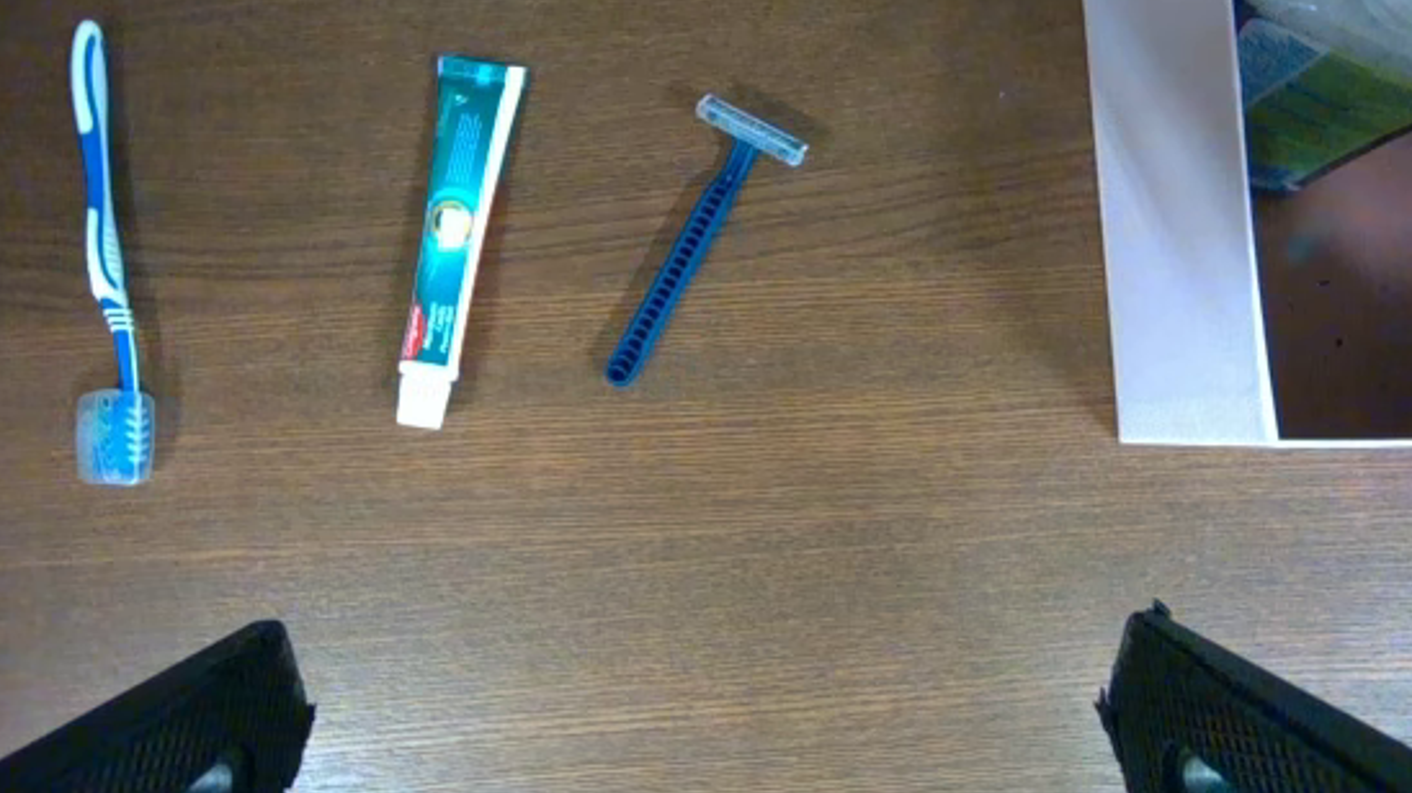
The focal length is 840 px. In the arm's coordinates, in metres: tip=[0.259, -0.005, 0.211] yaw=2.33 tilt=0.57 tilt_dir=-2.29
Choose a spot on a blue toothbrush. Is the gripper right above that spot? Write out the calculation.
Blue toothbrush: at (109, 238)
Going straight down, the gripper lands at: (742, 521)
Gap right in the image ≈ -0.249 m
Gap up in the image ≈ 0.108 m
Image right, in the arm's axes = (cos(yaw), sin(yaw)) = (cos(2.33), sin(2.33)) = (-0.688, 0.725)
Image up, in the arm's axes = (-sin(yaw), cos(yaw)) = (-0.725, -0.688)
Move = gap right · image right + gap up · image up = -0.249 · (-0.688, 0.725) + 0.108 · (-0.725, -0.688) = (0.093, -0.255) m
Goal = tip + move = (0.259, -0.005) + (0.093, -0.255) = (0.352, -0.260) m
Length of the move = √(0.093² + (-0.255)²) = 0.271 m
Lined up (within 0.02 m)? 0.271 ≥ 0.02, so no
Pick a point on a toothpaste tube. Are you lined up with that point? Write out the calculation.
Toothpaste tube: at (459, 238)
Going straight down, the gripper lands at: (742, 521)
Gap right in the image ≈ -0.105 m
Gap up in the image ≈ 0.104 m
Image right, in the arm's axes = (cos(yaw), sin(yaw)) = (cos(2.33), sin(2.33)) = (-0.688, 0.725)
Image up, in the arm's axes = (-sin(yaw), cos(yaw)) = (-0.725, -0.688)
Move = gap right · image right + gap up · image up = -0.105 · (-0.688, 0.725) + 0.104 · (-0.725, -0.688) = (-0.003, -0.148) m
Goal = tip + move = (0.259, -0.005) + (-0.003, -0.148) = (0.256, -0.153) m
Length of the move = √((-0.003)² + (-0.148)²) = 0.148 m
Lined up (within 0.02 m)? 0.148 ≥ 0.02, so no
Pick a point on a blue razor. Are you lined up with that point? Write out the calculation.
Blue razor: at (709, 238)
Going straight down, the gripper lands at: (742, 521)
Gap right in the image ≈ -0.013 m
Gap up in the image ≈ 0.107 m
Image right, in the arm's axes = (cos(yaw), sin(yaw)) = (cos(2.33), sin(2.33)) = (-0.688, 0.725)
Image up, in the arm's axes = (-sin(yaw), cos(yaw)) = (-0.725, -0.688)
Move = gap right · image right + gap up · image up = -0.013 · (-0.688, 0.725) + 0.107 · (-0.725, -0.688) = (-0.069, -0.083) m
Goal = tip + move = (0.259, -0.005) + (-0.069, -0.083) = (0.190, -0.088) m
Length of the move = √((-0.069)² + (-0.083)²) = 0.108 m
Lined up (within 0.02 m)? 0.108 ≥ 0.02, so no
